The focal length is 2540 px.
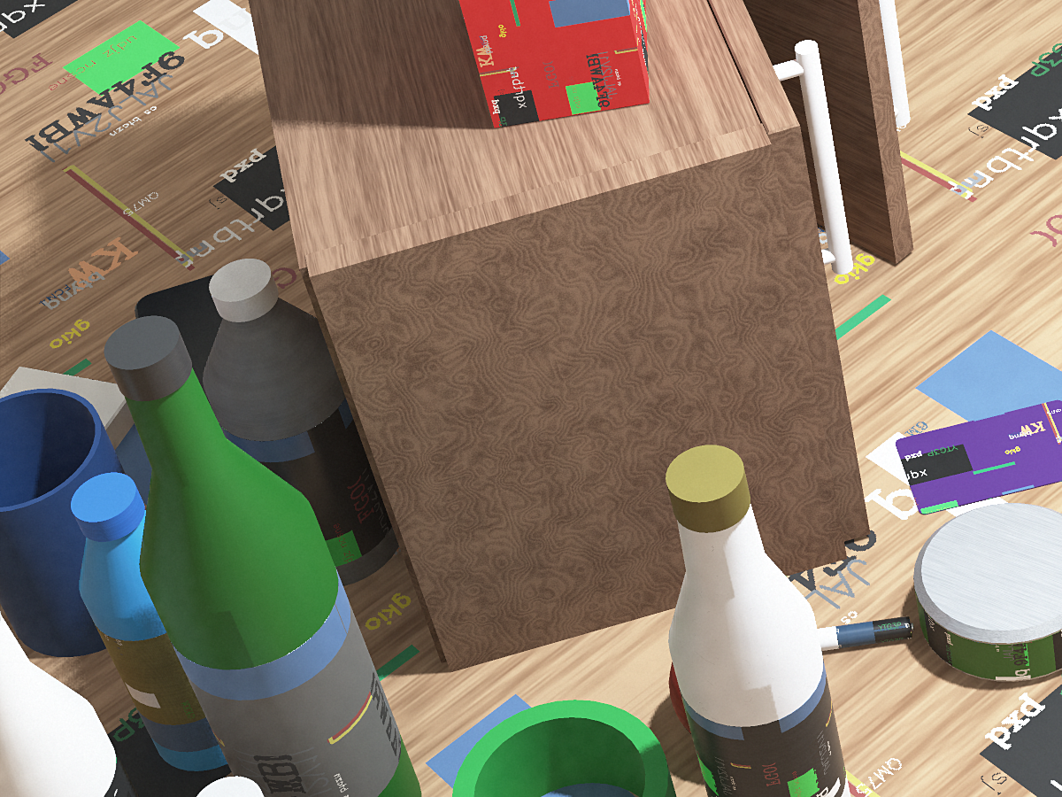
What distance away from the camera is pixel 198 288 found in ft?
4.815

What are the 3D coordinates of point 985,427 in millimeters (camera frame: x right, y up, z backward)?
(227, -14, -1269)

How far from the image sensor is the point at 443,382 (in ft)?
3.627

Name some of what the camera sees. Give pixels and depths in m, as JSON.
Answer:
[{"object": "bottle", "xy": [295, 413], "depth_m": 1.204}]

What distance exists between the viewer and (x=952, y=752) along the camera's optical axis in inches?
44.59

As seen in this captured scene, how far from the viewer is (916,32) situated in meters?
1.513

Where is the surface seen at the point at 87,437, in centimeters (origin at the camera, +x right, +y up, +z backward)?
(-22.4, -2.0, -128.6)

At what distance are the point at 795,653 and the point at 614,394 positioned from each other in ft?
0.570

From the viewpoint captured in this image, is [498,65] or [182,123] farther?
[182,123]

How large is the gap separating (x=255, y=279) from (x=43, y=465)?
19.3 centimetres

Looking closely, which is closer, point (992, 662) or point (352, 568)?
point (992, 662)

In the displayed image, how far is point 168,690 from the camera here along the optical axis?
1.175 metres

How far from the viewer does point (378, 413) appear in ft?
3.643

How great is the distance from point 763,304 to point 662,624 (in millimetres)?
190

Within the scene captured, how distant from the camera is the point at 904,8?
153.2 centimetres

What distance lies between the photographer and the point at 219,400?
1.210 meters

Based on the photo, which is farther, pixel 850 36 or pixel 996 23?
pixel 996 23

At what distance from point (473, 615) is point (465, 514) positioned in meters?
0.066
